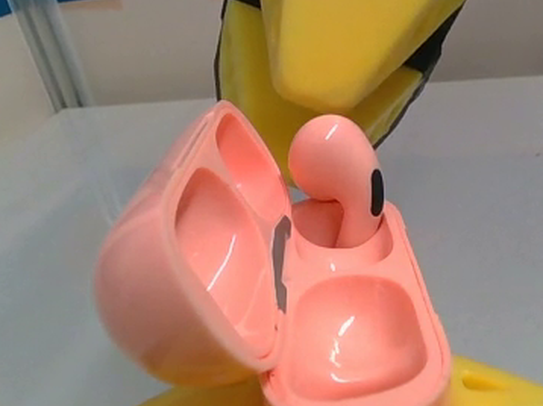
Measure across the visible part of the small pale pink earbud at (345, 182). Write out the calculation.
Real span ≈ 2.1 cm
Edge pixels: (306, 123), (377, 229)
Span in pixels = √((377 − 306)² + (229 − 123)²) = 128 px
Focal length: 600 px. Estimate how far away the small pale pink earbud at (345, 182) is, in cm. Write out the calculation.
Depth = focal length × real span / span in pixels = 600 × 2.1 / 128 = 9.8 cm
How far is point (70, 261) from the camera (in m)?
0.435
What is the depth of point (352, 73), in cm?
10.9
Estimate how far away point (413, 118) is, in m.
0.569
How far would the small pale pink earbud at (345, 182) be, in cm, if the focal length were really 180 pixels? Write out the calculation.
Depth = focal length × real span / span in pixels = 180 × 2.1 / 128 = 3.0 cm
